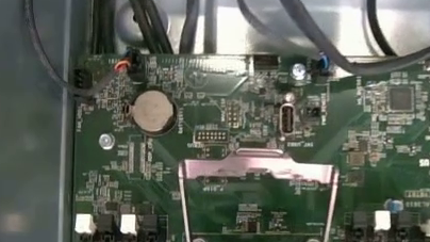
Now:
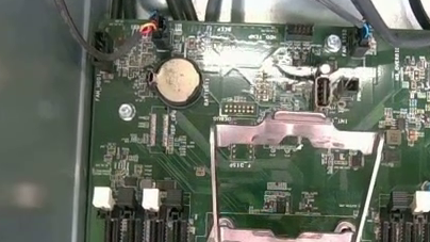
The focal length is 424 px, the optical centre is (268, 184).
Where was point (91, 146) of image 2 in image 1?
[73, 174]
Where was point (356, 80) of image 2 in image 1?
[318, 107]
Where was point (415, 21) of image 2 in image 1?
[377, 46]
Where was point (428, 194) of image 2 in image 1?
[387, 213]
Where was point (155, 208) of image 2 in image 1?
[133, 232]
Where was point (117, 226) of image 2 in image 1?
out of view
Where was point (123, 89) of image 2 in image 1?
[103, 119]
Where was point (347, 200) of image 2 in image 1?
[314, 219]
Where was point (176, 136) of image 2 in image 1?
[152, 163]
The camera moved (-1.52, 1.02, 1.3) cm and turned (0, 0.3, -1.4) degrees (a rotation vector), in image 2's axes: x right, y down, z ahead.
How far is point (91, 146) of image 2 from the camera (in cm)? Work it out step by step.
Match in image 1: (73, 174)
Lens distortion: small
With the camera's turn undone = (73, 174) rotated by (0, -0.3, 1.4) degrees = (71, 169)
Disparity in y = 169 − 146 = 23 px
Pixels from centre = 169 − 184 = -15 px
Depth = (focal length × move down − pixels from centre × move ahead) / disparity = (424 × 1.02 − (-15) × 1.3) / 23 = (432.48 − (-19.5)) / 23 = 451.98 / 23 = 19.7 cm
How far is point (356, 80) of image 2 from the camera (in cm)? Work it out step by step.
Match in image 1: (318, 107)
Lens distortion: small
With the camera's turn undone = (318, 107) rotated by (0, -0.3, 1.4) degrees = (318, 108)
Disparity in x = 318 − 356 = -38 px
Pixels from centre = 318 − 268 = 50 px
Depth = (focal length × move right − pixels from centre × move ahead) / disparity = (424 × (-1.52) − 50 × 1.3) / (-38) = (-644.48 − 65) / (-38) = -709.48 / (-38) = 18.7 cm
